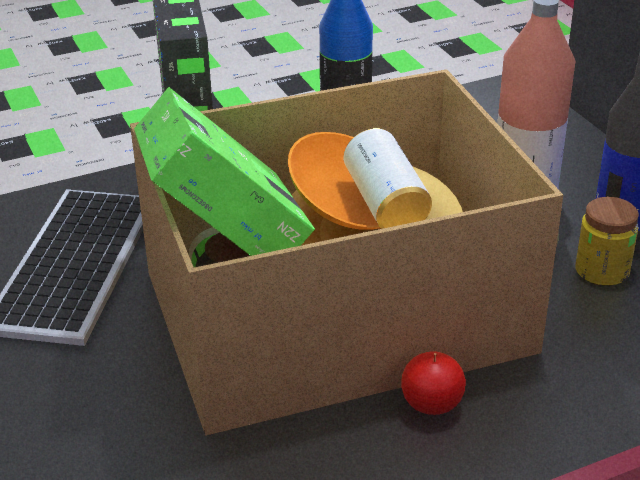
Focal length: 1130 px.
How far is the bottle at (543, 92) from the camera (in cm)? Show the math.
True size ≈ 8.5 cm
Opposite edges: (501, 87), (570, 96)
Size in the image = sqrt((570 - 501)^2 + (96 - 87)^2) = 70 px
Distance from the camera = focal length * true size / size in the image = 1130 * 8.5 / 70 = 137.2 cm
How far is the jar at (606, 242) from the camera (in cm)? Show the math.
True size ≈ 11.0 cm
Opposite edges: (600, 285), (614, 197)
Size in the image = sqrt((614 - 600)^2 + (285 - 197)^2) = 89 px
Distance from the camera = focal length * true size / size in the image = 1130 * 11.0 / 89 = 139.7 cm
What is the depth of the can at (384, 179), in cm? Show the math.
True size ≈ 6.4 cm
Opposite edges: (361, 193), (410, 165)
Size in the image = sqrt((410 - 361)^2 + (193 - 165)^2) = 56 px
Distance from the camera = focal length * true size / size in the image = 1130 * 6.4 / 56 = 129.1 cm
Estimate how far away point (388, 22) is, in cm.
352.0
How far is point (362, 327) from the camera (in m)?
1.190
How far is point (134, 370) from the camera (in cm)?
128.9
